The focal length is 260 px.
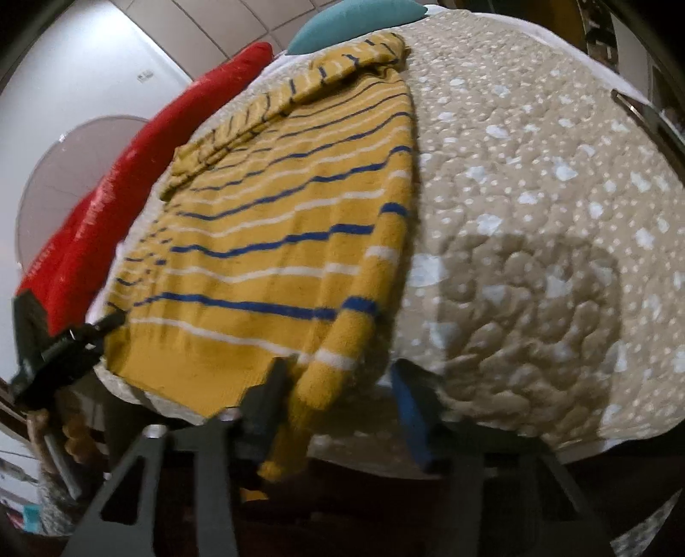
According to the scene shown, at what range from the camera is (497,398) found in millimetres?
81

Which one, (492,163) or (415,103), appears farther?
(415,103)

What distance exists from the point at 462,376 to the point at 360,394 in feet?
0.138

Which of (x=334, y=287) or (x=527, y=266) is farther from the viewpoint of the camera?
(x=334, y=287)

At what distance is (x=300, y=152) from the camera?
7.18 inches

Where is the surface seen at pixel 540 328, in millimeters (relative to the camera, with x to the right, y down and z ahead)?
(76, 13, 77)

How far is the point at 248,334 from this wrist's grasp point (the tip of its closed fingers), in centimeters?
5.0

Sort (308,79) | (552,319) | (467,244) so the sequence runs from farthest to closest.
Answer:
(308,79) > (467,244) > (552,319)

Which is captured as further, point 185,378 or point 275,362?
point 185,378

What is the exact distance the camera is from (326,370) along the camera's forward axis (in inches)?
3.57

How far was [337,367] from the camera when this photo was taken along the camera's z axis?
91 mm

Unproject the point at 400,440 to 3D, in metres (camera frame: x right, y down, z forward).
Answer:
(0.025, 0.059, 0.094)

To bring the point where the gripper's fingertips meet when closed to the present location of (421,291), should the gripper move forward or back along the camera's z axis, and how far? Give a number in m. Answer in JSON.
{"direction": "back", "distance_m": 0.025}

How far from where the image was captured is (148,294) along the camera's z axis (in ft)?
0.656

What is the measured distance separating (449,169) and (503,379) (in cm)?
10.4

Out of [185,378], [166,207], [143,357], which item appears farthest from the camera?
[166,207]

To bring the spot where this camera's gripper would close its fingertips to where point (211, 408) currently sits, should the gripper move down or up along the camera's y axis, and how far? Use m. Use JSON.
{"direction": "down", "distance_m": 0.027}

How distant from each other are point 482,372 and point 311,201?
122 millimetres

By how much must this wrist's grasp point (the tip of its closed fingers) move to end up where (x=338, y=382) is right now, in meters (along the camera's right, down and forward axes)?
(-0.001, -0.005, -0.038)

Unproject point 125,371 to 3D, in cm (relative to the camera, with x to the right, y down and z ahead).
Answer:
(-21.1, 7.6, 19.0)

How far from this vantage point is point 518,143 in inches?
4.08

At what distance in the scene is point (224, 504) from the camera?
0.041m

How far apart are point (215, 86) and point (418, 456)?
3.390ft

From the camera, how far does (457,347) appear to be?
9.2 centimetres

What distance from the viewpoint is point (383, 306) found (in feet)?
0.328

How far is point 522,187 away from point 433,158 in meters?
0.053

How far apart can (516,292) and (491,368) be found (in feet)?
0.101
